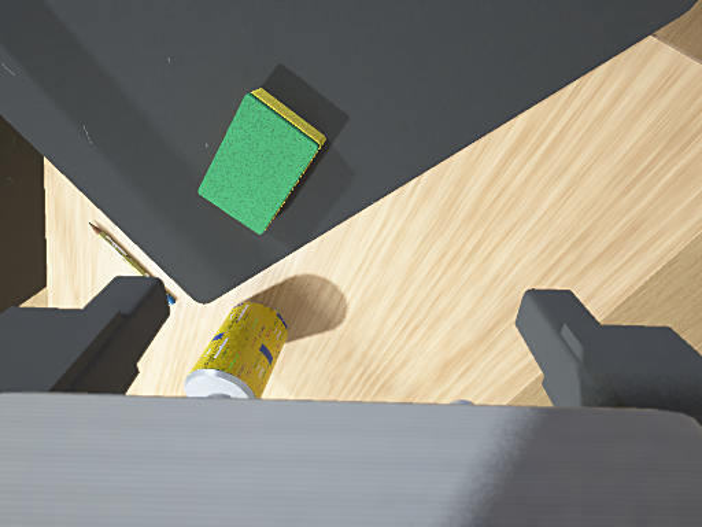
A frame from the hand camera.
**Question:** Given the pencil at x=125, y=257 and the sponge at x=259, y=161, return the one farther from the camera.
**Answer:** The pencil.

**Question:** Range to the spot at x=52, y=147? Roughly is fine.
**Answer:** 0.38m.

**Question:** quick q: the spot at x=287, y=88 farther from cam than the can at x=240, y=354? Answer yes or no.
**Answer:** No.

